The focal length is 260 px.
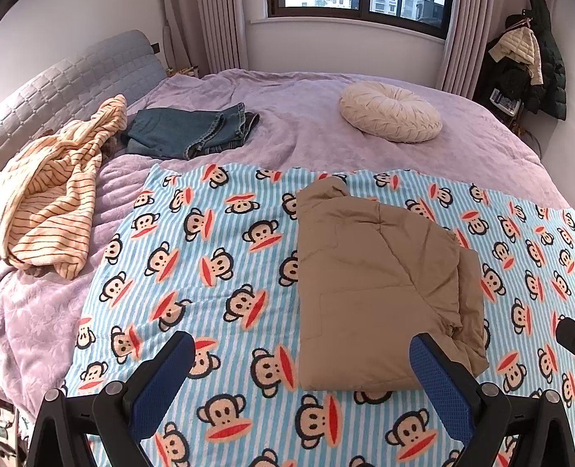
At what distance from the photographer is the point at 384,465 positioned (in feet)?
0.74

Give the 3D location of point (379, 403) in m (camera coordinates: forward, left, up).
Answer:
(0.295, -0.132, -0.246)

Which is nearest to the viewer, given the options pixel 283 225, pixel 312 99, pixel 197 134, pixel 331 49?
pixel 283 225

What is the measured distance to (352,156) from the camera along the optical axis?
679 millimetres

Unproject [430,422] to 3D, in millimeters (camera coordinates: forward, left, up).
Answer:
(258, -212, -276)

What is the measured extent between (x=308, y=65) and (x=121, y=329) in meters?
1.92

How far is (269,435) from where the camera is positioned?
10.97 inches

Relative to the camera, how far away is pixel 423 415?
0.882 feet

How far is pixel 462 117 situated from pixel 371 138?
622mm

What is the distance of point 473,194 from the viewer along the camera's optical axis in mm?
561

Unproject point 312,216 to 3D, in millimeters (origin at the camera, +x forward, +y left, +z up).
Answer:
(431, -43, 29)

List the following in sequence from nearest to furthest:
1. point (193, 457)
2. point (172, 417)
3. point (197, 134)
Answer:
point (193, 457) → point (172, 417) → point (197, 134)

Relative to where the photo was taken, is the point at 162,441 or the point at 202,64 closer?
the point at 162,441

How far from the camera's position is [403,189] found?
0.57m

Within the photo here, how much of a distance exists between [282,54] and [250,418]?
202.3cm

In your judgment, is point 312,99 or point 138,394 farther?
point 312,99

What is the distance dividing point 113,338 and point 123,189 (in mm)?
432

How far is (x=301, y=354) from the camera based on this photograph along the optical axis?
0.31 m

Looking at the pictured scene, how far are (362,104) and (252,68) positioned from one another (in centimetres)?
135.9

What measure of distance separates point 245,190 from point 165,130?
1.507 feet

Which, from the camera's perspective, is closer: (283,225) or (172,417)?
(172,417)

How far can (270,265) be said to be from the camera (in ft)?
1.54

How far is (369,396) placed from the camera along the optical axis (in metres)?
0.31
